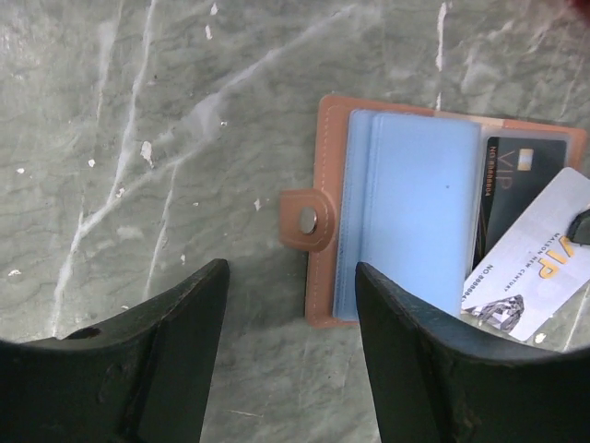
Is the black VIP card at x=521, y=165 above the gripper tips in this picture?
Yes
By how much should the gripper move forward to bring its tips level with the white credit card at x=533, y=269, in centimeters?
2.0 cm
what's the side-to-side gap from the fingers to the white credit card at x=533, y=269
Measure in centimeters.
12.2 cm right
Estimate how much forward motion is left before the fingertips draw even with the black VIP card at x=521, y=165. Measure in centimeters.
6.2 cm
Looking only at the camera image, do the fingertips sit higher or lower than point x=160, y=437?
Higher
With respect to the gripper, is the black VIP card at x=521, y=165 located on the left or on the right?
Right
